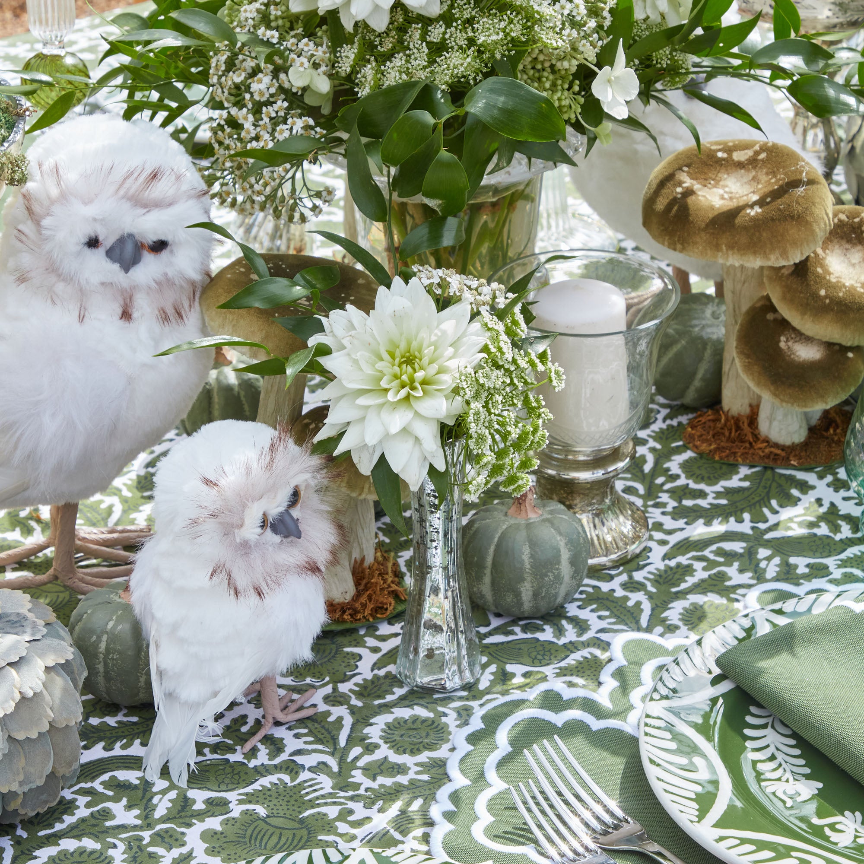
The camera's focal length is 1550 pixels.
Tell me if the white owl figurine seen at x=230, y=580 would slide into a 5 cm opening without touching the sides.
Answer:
No
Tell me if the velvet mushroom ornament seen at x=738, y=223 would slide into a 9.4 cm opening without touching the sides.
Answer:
No
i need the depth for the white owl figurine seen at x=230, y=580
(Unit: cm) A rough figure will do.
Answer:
Roughly 100 cm
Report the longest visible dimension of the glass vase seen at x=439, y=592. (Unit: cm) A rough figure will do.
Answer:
Roughly 17 cm
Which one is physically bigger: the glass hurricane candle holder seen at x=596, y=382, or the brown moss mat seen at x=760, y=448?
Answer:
The glass hurricane candle holder
